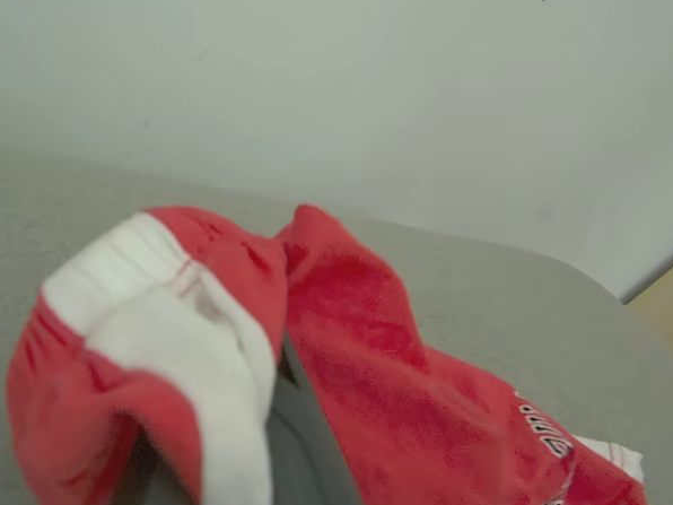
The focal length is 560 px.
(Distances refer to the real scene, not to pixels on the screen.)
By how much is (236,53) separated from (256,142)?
128 mm

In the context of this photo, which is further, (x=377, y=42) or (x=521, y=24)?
(x=521, y=24)

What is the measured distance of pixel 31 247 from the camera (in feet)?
0.785

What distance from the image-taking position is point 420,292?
0.441m

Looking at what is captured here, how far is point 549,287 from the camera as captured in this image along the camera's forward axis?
63.1 centimetres

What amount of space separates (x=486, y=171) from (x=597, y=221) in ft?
1.274

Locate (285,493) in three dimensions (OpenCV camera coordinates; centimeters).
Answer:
(-0.6, 2.7, 6.4)

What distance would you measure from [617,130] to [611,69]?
146 millimetres

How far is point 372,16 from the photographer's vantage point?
634 millimetres

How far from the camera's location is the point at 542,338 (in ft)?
1.649

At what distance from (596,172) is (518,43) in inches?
15.46

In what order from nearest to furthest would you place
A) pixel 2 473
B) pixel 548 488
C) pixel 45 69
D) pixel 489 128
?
1. pixel 2 473
2. pixel 548 488
3. pixel 45 69
4. pixel 489 128

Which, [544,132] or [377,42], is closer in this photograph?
[377,42]

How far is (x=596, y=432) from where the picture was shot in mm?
418

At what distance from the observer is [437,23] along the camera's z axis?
2.240 ft

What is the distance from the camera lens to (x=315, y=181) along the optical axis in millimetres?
782

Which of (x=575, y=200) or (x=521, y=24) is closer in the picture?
(x=521, y=24)

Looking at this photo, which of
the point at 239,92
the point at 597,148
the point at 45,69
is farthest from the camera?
the point at 597,148

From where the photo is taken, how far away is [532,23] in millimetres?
755

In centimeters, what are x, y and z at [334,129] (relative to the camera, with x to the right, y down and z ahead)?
(-0.4, -15.8, 72.9)

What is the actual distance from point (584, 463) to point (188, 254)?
265 millimetres

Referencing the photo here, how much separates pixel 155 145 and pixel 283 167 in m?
0.184

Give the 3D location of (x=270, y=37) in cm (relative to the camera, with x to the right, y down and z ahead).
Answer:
(-7.1, -23.2, 59.3)
